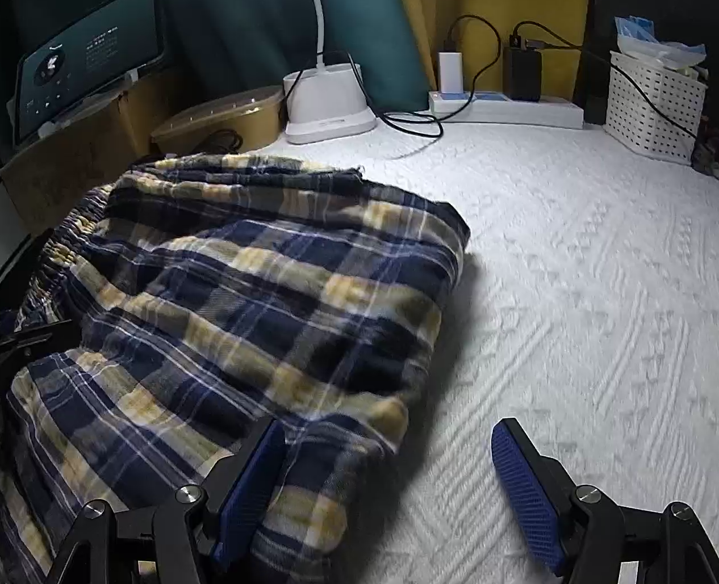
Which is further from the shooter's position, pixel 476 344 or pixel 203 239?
pixel 203 239

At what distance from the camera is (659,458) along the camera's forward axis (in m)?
0.09

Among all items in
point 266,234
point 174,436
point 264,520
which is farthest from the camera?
point 266,234

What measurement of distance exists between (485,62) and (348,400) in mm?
426

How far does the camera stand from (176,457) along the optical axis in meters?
0.10

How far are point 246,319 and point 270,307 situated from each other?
0.01 metres

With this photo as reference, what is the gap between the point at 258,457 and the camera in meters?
0.09

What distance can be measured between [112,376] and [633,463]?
0.21 metres

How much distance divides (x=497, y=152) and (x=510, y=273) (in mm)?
168

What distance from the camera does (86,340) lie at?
141 mm

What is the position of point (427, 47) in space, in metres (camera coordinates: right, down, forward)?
(0.071, -0.293, 0.335)

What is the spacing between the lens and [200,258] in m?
0.16

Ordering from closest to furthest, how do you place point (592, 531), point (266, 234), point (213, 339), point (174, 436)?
point (592, 531) → point (174, 436) → point (213, 339) → point (266, 234)

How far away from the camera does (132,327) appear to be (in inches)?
5.58

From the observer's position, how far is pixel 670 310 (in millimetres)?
136

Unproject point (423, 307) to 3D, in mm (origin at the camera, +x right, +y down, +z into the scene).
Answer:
(24, 6, 130)

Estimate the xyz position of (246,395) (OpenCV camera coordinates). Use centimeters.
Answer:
(-4.0, 3.5, 11.4)

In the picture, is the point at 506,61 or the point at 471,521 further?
the point at 506,61

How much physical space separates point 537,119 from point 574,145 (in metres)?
0.07

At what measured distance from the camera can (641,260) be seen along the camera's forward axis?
6.49 inches

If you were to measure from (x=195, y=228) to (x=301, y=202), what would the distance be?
0.215 feet

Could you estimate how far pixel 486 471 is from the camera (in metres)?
0.10
